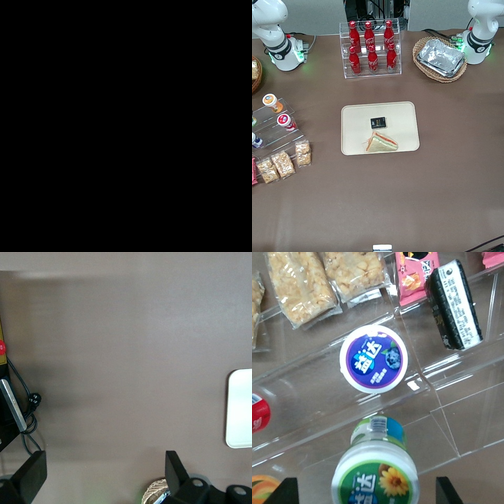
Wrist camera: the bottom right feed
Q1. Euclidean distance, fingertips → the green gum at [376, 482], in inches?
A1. 0.6in.

